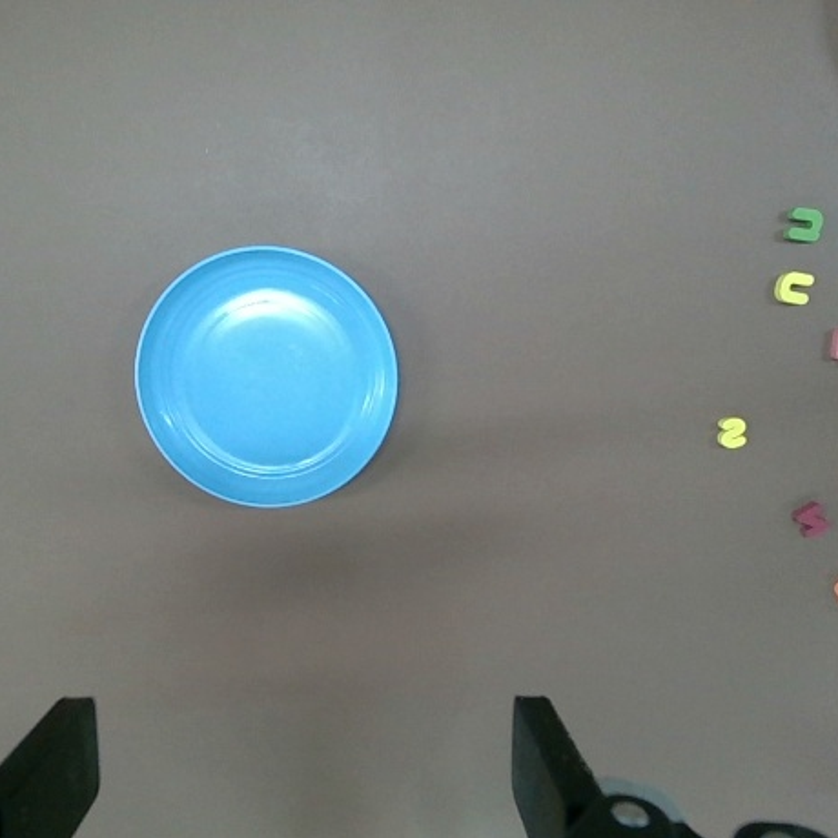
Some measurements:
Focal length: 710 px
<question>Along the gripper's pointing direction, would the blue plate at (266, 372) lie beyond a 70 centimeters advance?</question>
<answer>nope</answer>
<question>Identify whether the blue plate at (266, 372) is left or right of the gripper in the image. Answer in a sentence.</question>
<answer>In this image, the blue plate at (266, 372) sits on the gripper's left.</answer>
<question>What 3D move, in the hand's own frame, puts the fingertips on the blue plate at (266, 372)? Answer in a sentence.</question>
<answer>Using the gripper's own axes, the move from the fingertips to the blue plate at (266, 372) is 5.6 centimeters to the left, 8.4 centimeters up and 39.0 centimeters forward.</answer>
